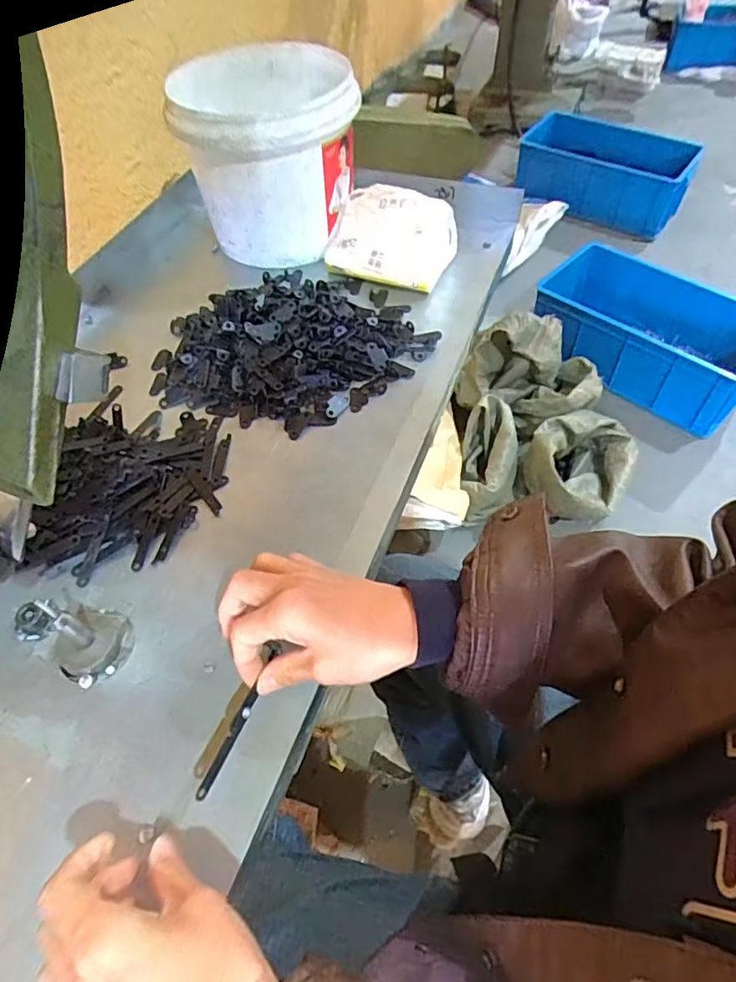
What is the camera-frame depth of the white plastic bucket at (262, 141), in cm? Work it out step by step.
Edges: (262, 43), (262, 269)
Real span parallel to the image plane: about 24.4 cm
Apparent span = 269 - 43 = 226 px
Focal length: about 560 px
Depth = focal length * real span / apparent span = 560 * 24.4 / 226 = 60.5 cm
